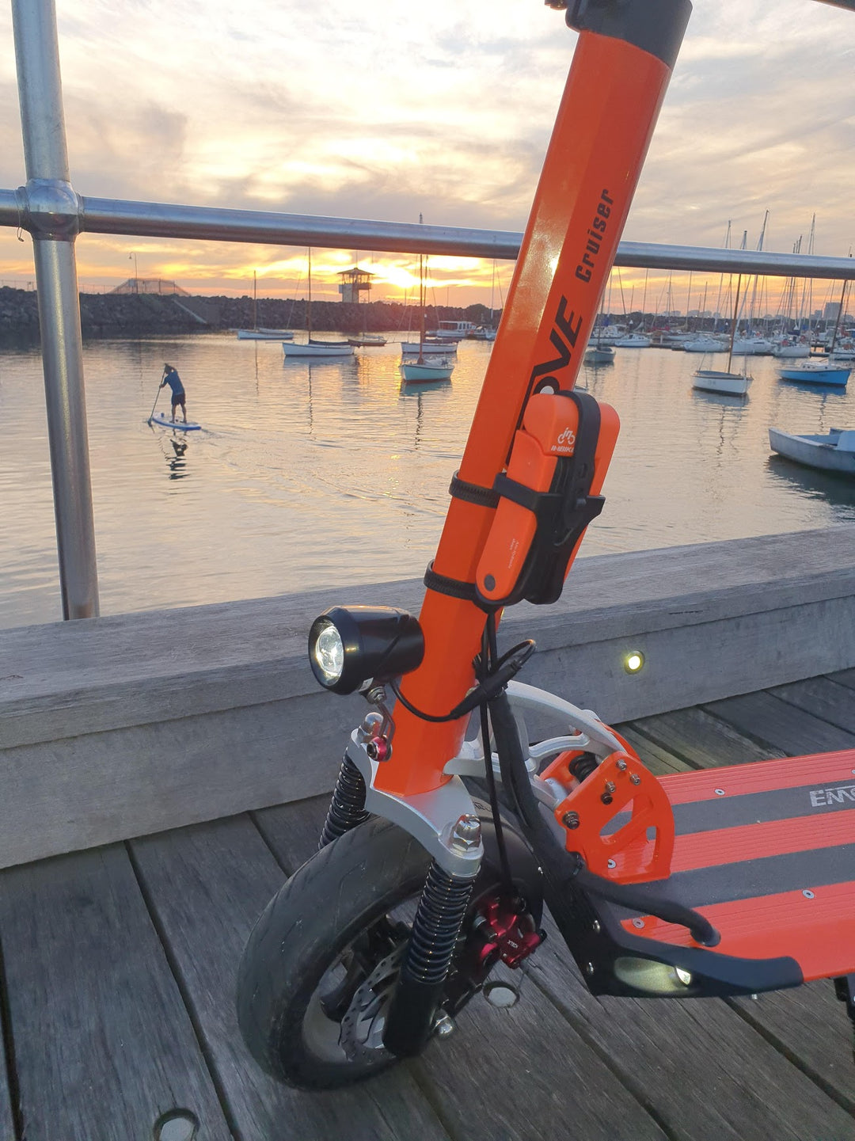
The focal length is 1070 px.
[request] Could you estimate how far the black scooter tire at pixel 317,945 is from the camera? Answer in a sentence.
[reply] Its depth is about 32.4 in.
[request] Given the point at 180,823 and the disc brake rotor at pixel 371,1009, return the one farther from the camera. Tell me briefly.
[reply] Farther: the point at 180,823
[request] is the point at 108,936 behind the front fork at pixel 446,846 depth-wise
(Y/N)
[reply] Y.
